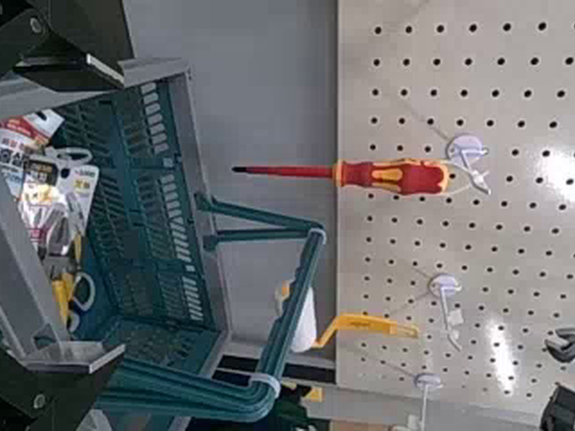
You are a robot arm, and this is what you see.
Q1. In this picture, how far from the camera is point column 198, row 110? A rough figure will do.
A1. 500 mm.

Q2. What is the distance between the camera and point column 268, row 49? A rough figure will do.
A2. 442 mm.

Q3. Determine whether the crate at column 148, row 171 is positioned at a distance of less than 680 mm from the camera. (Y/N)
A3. Y.

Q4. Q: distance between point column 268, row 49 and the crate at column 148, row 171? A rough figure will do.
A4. 195 mm.

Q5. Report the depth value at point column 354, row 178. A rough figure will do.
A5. 357 mm.

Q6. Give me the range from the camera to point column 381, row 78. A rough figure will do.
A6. 394 mm.

